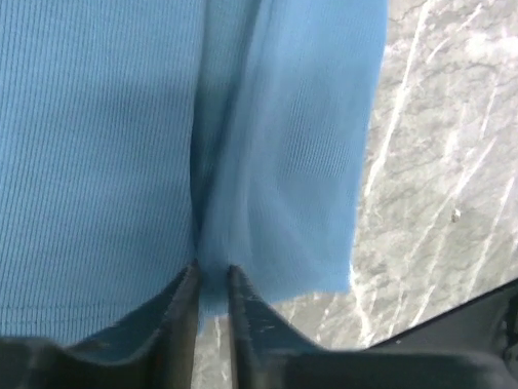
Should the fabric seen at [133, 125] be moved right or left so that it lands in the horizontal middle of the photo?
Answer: Right
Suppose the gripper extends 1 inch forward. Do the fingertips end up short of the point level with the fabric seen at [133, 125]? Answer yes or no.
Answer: Yes
